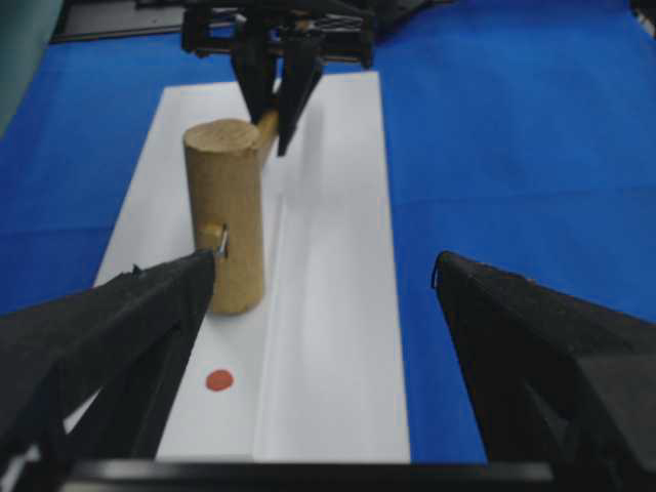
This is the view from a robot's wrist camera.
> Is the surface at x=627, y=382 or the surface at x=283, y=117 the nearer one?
surface at x=627, y=382
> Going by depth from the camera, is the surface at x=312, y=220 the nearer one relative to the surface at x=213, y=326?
No
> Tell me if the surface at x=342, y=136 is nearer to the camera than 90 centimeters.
Yes
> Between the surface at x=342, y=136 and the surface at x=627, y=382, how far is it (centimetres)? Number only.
51.1
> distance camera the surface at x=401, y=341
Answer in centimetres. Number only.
42.2
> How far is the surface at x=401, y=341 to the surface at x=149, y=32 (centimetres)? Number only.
54.0
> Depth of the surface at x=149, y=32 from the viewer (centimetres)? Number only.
77.8
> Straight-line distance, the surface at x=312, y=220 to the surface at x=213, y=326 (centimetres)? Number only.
13.0
